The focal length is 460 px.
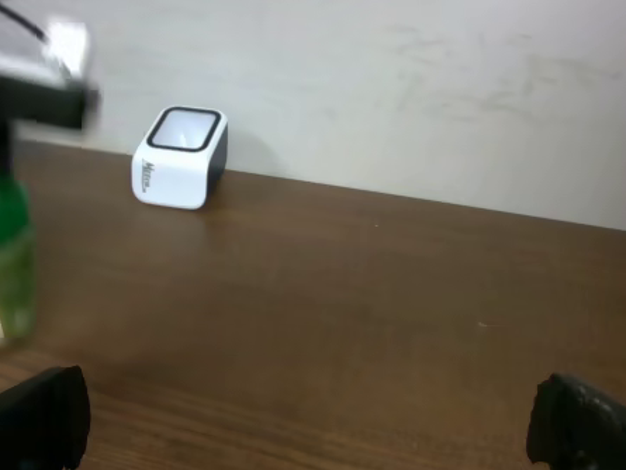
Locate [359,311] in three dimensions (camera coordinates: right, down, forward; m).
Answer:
(0.040, 0.067, 0.399)

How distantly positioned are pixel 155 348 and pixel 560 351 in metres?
0.324

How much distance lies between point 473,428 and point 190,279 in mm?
261

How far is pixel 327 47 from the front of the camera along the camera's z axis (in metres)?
0.553

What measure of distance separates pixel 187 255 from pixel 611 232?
525 millimetres

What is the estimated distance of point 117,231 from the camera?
0.478 meters

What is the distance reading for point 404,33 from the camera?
53.1 cm

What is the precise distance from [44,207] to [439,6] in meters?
0.502

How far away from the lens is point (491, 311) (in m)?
0.419

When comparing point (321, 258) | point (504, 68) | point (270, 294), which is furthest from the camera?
point (504, 68)

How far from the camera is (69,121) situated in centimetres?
22.9

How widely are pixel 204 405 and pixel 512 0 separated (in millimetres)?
509

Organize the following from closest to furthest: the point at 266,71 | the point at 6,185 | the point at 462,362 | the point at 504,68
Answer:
the point at 6,185, the point at 462,362, the point at 504,68, the point at 266,71

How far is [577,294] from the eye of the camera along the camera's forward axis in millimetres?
457

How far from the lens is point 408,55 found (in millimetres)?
542

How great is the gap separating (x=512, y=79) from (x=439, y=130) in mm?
99

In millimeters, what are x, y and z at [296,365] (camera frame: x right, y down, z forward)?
(-13, 96, 337)

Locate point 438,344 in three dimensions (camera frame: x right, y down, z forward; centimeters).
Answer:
(10.1, 8.8, 37.2)

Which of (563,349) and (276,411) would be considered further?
(563,349)

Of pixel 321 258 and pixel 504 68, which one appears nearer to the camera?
pixel 321 258

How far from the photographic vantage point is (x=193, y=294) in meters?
0.398

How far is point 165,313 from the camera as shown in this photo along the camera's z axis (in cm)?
37.4

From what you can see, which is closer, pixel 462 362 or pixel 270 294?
pixel 462 362
